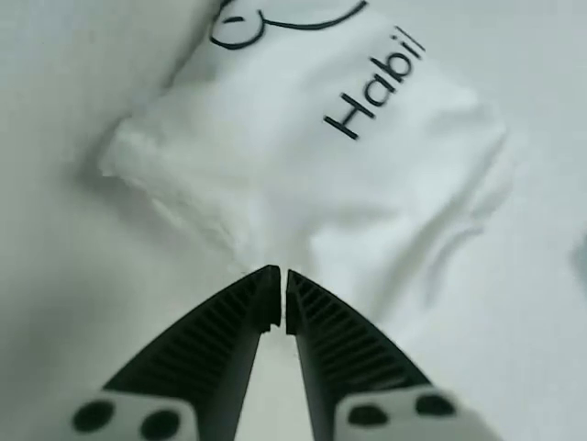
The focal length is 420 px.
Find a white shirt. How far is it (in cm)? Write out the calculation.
Location: (348, 184)
Edges: (189, 55), (454, 250)
Span in the image = √((454 - 189)² + (250 - 55)²) = 329 px
Real span ≈ 17.3 cm
Depth = focal length × real span / span in the image = 420 × 17.3 / 329 = 22.1 cm
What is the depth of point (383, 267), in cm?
22.1
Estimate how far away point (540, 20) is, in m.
0.241
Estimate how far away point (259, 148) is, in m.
0.209
